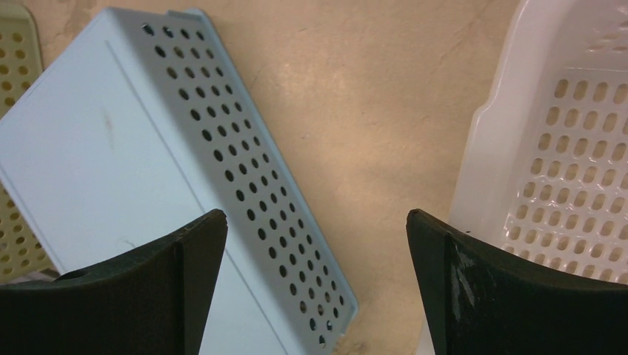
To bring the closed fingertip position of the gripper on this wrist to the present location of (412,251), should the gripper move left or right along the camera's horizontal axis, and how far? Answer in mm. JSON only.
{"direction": "right", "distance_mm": 43}

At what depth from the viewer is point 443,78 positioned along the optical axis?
0.209m

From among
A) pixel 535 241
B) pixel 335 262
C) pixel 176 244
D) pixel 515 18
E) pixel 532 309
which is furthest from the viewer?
pixel 335 262

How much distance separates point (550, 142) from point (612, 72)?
0.154ft

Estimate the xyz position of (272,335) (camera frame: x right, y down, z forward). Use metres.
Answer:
(-0.031, 0.100, 0.211)

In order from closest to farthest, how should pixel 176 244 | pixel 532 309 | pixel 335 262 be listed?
pixel 532 309, pixel 176 244, pixel 335 262

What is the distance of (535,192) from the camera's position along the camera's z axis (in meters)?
0.209

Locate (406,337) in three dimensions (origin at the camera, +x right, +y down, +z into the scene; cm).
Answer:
(7.4, 13.4, 27.6)

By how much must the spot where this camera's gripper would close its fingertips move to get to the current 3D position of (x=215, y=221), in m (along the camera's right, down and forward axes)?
(-0.042, 0.001, -0.016)

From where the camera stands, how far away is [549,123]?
0.196 metres

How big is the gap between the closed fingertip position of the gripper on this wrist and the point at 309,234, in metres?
0.115

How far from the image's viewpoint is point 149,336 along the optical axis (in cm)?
8.3

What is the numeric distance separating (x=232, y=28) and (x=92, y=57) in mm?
99

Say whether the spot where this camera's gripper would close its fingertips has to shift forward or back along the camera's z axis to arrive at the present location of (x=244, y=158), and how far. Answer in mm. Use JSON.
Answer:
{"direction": "forward", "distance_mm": 79}

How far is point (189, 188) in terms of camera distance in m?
0.197

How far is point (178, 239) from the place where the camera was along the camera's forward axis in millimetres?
104

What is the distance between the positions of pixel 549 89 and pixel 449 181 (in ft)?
0.264

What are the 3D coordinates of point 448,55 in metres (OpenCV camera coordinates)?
(0.082, -0.082, 0.205)

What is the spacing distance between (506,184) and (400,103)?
89 mm

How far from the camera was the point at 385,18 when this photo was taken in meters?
0.210

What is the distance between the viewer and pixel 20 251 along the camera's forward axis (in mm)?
350

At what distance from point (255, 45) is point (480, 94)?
164 millimetres

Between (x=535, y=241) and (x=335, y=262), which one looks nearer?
(x=535, y=241)

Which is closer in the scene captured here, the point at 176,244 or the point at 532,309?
the point at 532,309

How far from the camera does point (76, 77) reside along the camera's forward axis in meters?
0.199

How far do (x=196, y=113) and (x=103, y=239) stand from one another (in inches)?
4.79
